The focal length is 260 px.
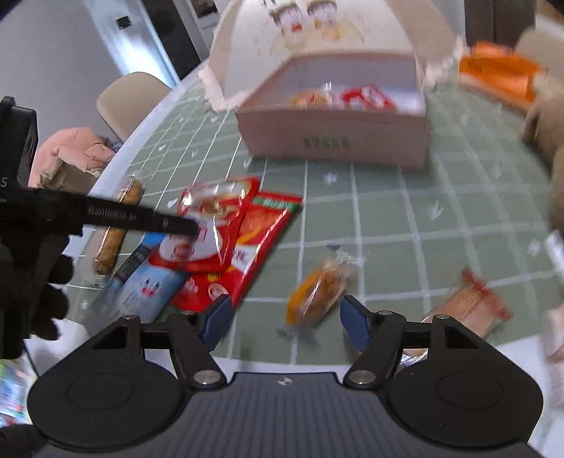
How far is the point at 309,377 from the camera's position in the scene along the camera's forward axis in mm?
57

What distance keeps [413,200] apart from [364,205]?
48 millimetres

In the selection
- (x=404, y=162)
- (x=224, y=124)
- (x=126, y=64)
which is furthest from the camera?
(x=126, y=64)

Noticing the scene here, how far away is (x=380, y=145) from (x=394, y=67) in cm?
19.6

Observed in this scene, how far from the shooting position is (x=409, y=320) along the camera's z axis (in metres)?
0.166

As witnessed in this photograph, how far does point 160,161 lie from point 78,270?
0.738 ft

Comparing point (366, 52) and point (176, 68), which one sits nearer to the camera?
point (366, 52)

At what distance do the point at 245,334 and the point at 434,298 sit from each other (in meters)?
0.147

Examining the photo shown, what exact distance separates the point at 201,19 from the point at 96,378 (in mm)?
4674

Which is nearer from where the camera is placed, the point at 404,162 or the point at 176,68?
the point at 404,162

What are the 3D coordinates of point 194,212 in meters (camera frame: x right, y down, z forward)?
(-0.091, -0.026, 0.252)

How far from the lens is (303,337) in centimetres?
18.1

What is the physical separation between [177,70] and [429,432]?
393.1cm

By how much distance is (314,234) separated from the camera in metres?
0.230

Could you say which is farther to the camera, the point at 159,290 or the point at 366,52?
the point at 366,52

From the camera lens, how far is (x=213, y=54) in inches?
25.84

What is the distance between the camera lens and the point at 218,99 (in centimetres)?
46.9

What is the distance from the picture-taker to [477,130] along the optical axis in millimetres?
254

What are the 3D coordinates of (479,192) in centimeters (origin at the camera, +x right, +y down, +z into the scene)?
(19.3, -4.6, 20.6)

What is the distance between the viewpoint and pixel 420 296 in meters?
0.174

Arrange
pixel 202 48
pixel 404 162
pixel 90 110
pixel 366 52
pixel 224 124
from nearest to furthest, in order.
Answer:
pixel 404 162 < pixel 366 52 < pixel 224 124 < pixel 90 110 < pixel 202 48

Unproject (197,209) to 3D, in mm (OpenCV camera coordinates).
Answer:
(-88, -29, 254)

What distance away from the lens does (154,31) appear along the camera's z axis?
2209mm
